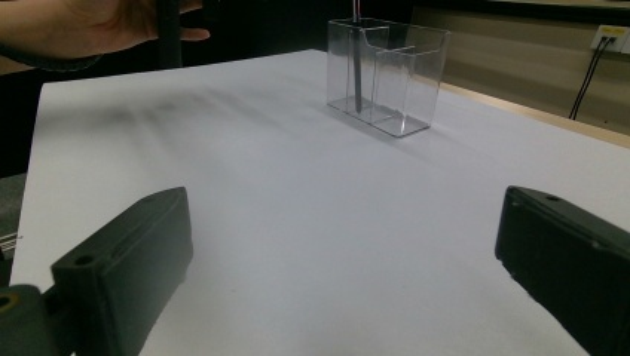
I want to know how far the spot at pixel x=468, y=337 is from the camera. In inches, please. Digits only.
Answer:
6.1
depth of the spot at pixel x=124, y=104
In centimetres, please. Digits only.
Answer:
42.7
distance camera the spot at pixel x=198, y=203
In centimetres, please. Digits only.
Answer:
24.7
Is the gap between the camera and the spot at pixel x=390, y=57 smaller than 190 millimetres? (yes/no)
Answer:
No
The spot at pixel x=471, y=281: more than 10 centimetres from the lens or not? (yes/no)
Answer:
Yes
